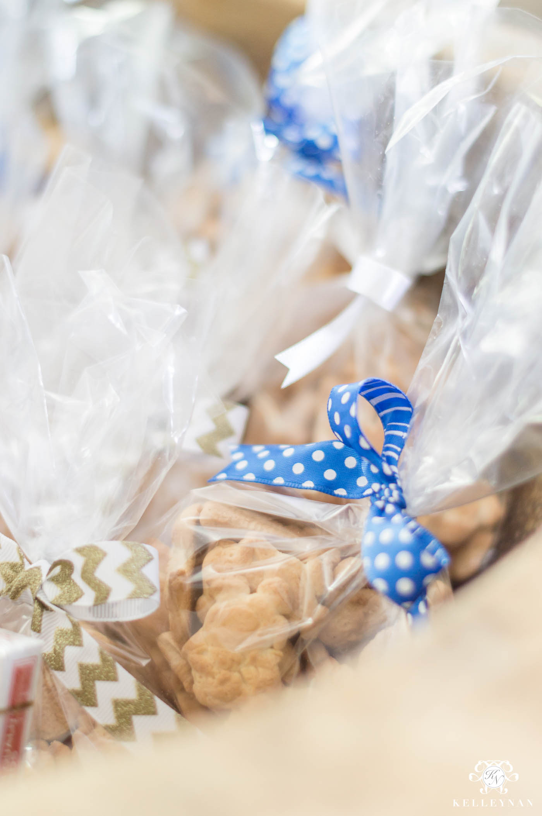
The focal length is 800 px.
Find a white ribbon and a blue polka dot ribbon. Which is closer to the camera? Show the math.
White ribbon: at (343, 324), depth ≈ 33.9 cm
Blue polka dot ribbon: at (359, 478), depth ≈ 27.2 cm
Comparison: 27.2 < 33.9
Closer to the camera: blue polka dot ribbon
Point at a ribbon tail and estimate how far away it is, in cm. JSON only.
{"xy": [102, 682], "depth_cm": 25.3}
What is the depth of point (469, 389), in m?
0.248
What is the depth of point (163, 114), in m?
0.435
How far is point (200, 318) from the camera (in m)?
0.335
